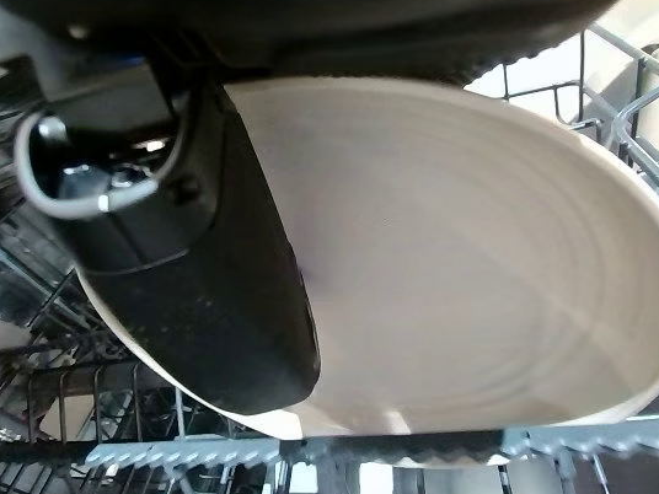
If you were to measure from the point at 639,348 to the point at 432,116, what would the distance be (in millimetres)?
96

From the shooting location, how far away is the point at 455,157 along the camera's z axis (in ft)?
0.29

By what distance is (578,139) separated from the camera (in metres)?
0.08

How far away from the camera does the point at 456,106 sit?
0.08m

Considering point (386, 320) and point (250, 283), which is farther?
point (386, 320)

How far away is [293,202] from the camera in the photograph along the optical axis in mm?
102

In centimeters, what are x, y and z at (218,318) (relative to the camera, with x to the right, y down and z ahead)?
(-2.3, 1.5, 7.5)

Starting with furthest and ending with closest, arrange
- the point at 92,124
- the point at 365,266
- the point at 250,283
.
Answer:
the point at 365,266 → the point at 250,283 → the point at 92,124

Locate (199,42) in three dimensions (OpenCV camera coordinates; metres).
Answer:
(-0.018, -0.029, 0.053)

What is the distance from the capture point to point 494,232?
10.2 centimetres

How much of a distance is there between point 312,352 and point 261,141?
2.27 inches

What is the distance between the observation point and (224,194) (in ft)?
0.21

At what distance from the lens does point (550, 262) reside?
106 mm

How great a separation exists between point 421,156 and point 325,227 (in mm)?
33

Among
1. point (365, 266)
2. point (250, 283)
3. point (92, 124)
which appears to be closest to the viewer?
point (92, 124)

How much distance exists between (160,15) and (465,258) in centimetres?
9.2

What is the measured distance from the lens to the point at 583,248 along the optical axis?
0.10m

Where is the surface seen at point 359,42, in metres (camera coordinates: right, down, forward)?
(0.004, -0.029, 0.054)

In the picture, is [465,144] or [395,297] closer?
[465,144]

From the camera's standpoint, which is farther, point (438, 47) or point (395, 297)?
point (395, 297)

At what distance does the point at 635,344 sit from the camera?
11.2cm

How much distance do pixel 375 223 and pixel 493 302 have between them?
0.159ft
